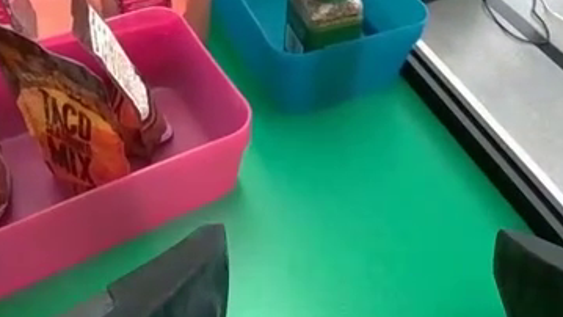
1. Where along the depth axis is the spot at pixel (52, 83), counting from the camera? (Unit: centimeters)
In camera coordinates, the spot at pixel (52, 83) has a depth of 26.1 cm.
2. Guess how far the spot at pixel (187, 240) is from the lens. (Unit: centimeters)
Along the camera's viewing axis, the spot at pixel (187, 240) is 9.9 cm out.
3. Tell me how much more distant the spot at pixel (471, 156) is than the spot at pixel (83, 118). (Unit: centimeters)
Subtracting the depth of the spot at pixel (83, 118) from that of the spot at pixel (471, 156) gives 10.1 cm.
